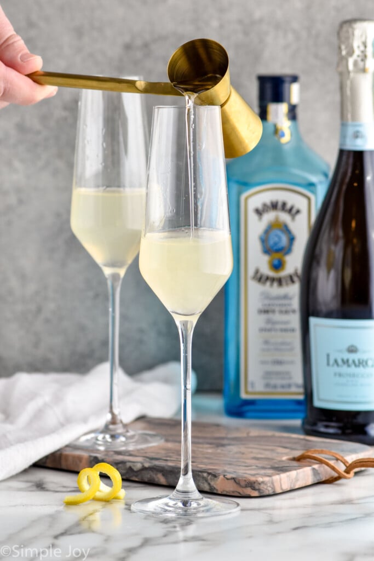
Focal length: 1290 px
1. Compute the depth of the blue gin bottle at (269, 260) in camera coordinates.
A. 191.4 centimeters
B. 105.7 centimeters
B. 105.7 centimeters
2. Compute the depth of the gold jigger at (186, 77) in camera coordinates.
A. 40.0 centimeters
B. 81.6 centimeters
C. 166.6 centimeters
B. 81.6 centimeters
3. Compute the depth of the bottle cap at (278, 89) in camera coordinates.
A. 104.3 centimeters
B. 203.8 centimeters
A. 104.3 centimeters
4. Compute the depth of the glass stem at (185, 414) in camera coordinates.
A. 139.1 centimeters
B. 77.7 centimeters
B. 77.7 centimeters
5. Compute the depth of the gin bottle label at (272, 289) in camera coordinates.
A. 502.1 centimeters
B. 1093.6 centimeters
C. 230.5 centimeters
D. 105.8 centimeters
D. 105.8 centimeters
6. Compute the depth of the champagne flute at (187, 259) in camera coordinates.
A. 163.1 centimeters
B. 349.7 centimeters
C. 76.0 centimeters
C. 76.0 centimeters
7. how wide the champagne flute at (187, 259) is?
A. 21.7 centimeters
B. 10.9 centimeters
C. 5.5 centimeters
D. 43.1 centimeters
C. 5.5 centimeters
